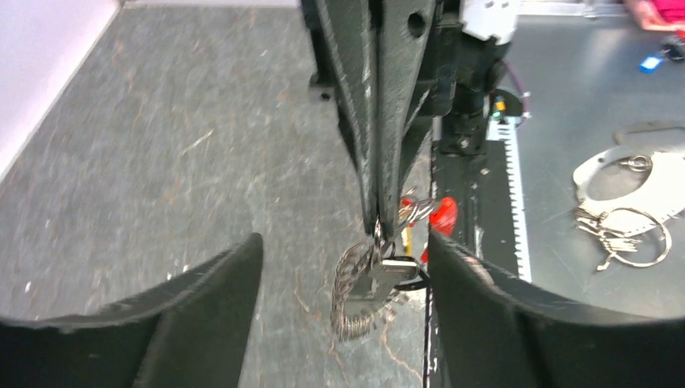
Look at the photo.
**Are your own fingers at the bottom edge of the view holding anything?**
I can't see anything clearly held between the blurry dark fingers at the bottom edge.

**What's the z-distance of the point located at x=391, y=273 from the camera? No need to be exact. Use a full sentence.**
The point located at x=391, y=273 appears at a camera distance of 15 cm.

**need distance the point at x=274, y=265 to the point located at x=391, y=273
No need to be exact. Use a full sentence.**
The distance of the point at x=274, y=265 from the point located at x=391, y=273 is about 35 cm.

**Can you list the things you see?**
I see a dark tapered tool, a tangle of shiny metal, a small red object, a ruler-like strip, a silvery metal piece with rings, and some pink and blue items.

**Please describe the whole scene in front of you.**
A dark tapered tool reaches down from the top of the view toward a tangle of shiny metal, with a small red object beside it. The surface below is grey, with a pale lavender area in the upper left corner. On the right are a white strip with markings, a silvery metal piece with rings, and some pink and blue items farther back.

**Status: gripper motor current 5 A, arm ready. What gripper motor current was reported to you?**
5 A

